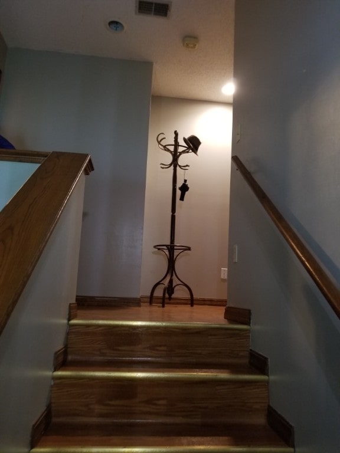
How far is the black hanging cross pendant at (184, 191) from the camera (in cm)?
312.5
